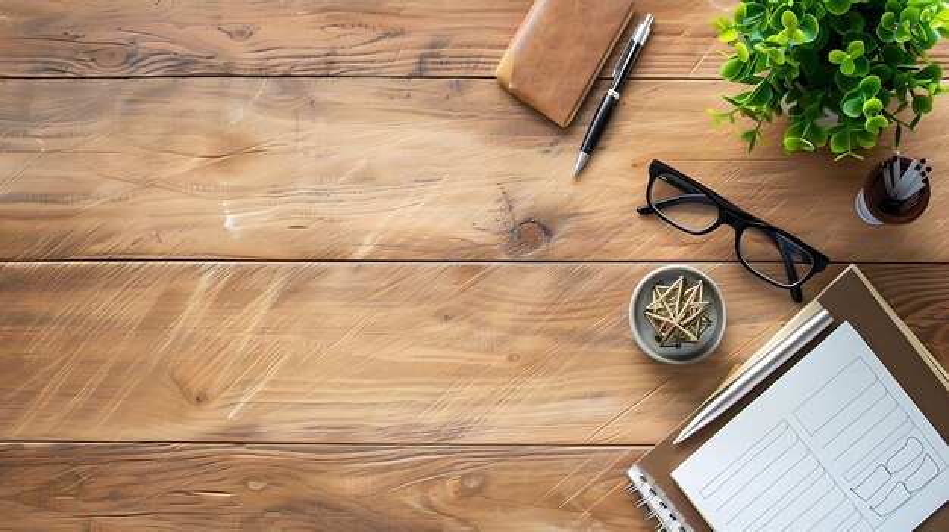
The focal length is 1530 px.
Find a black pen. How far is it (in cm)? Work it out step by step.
Location: (613, 93)
Endpoints: (573, 176), (649, 14)
Apparent span = √((649 - 573)² + (176 - 14)²) = 179 px
Actual span ≈ 13.4 cm
Depth = focal length × actual span / apparent span = 1530 × 13.4 / 179 = 114.5 cm
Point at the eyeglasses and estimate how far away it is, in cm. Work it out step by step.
Location: (748, 229)
Endpoints: (649, 181), (813, 275)
Apparent span = √((813 - 649)² + (275 - 181)²) = 189 px
Actual span ≈ 14.0 cm
Depth = focal length × actual span / apparent span = 1530 × 14.0 / 189 = 113.3 cm
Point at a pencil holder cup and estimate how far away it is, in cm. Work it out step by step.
Location: (886, 203)
Endpoints: (857, 197), (928, 203)
Apparent span = √((928 - 857)² + (203 - 197)²) = 71 px
Actual span ≈ 5.2 cm
Depth = focal length × actual span / apparent span = 1530 × 5.2 / 71 = 112.1 cm
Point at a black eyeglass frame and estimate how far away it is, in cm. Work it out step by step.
Location: (736, 223)
Endpoints: (649, 176), (816, 273)
Apparent span = √((816 - 649)² + (273 - 176)²) = 193 px
Actual span ≈ 14.2 cm
Depth = focal length × actual span / apparent span = 1530 × 14.2 / 193 = 112.6 cm
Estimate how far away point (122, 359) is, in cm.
116.1
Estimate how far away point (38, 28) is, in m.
1.175
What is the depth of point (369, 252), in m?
1.153
